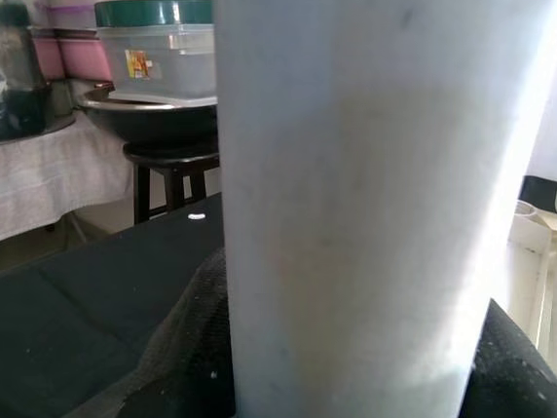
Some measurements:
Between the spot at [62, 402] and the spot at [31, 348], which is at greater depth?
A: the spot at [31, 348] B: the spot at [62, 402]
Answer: A: the spot at [31, 348]
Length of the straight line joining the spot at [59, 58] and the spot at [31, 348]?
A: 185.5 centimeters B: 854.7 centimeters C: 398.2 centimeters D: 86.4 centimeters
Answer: D: 86.4 centimeters
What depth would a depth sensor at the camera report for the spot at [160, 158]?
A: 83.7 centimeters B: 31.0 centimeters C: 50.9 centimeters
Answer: A: 83.7 centimeters
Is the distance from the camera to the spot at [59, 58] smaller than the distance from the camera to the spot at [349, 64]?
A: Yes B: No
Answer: B: No
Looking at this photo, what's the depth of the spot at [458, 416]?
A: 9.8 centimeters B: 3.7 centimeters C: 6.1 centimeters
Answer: C: 6.1 centimeters
